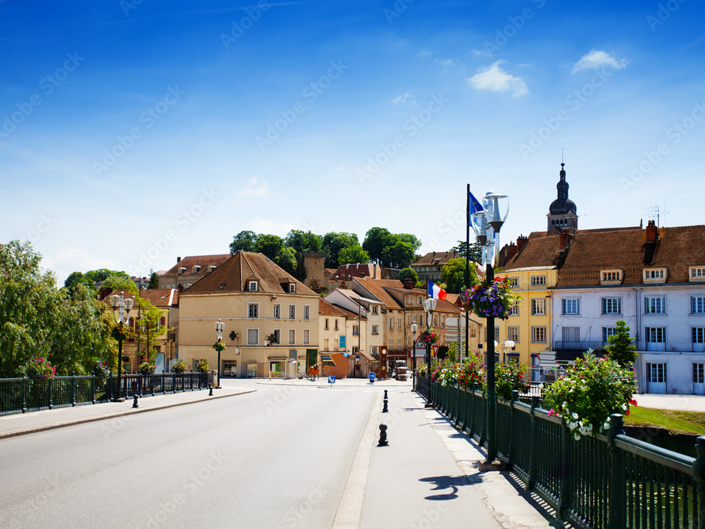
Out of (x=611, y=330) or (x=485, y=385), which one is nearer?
(x=485, y=385)

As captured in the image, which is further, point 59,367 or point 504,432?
point 59,367

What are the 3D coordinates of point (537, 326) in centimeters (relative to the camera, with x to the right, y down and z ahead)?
(1670, 560, 5567)

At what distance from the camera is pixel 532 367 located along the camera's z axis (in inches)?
2084

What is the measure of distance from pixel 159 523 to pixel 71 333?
1139 inches

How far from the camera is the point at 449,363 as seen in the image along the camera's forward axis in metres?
23.7

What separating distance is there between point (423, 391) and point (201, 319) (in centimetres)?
3767

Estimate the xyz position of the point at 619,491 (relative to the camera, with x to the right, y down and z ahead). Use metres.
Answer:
(2.38, 2.02, 5.49)

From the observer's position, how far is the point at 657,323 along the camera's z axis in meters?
49.1

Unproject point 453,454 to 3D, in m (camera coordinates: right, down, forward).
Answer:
(2.08, 3.93, 12.71)

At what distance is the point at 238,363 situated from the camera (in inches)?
2436

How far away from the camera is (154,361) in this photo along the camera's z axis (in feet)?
224

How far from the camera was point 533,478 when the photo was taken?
8498mm

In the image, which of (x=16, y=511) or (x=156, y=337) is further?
(x=156, y=337)

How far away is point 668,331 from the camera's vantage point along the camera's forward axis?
4856 centimetres

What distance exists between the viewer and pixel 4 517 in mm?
7460

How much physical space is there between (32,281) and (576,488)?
98.8 ft

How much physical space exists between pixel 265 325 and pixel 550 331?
27.8m

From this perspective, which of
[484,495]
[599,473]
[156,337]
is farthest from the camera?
[156,337]

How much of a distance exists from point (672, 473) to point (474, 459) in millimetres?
7804

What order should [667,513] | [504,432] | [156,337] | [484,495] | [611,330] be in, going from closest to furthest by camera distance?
[667,513] < [484,495] < [504,432] < [611,330] < [156,337]

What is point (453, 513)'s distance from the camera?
765 cm

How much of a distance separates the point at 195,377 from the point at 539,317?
105 feet
